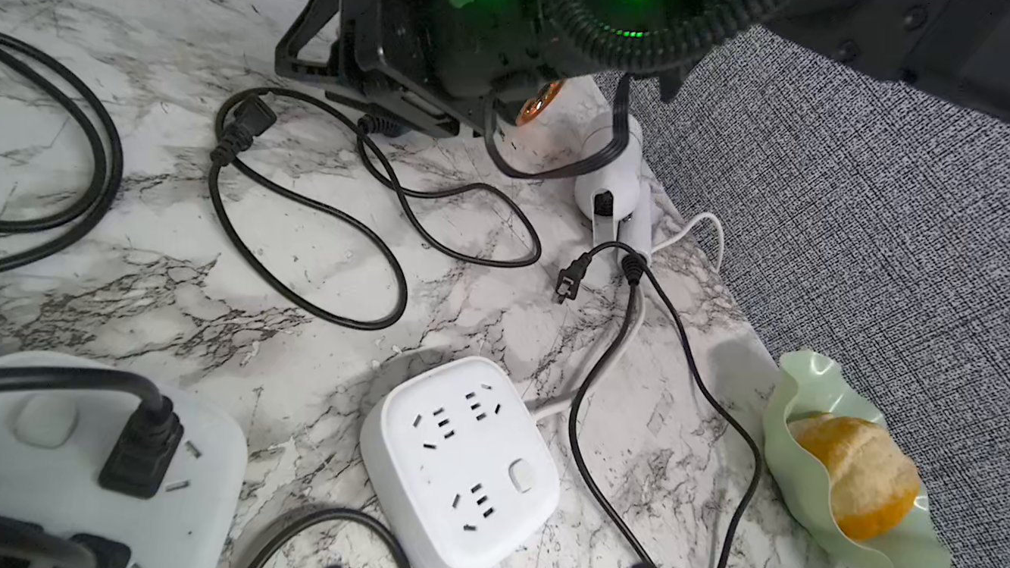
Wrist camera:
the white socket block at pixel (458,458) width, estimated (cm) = 10
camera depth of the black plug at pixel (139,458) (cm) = 17
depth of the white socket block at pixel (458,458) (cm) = 26
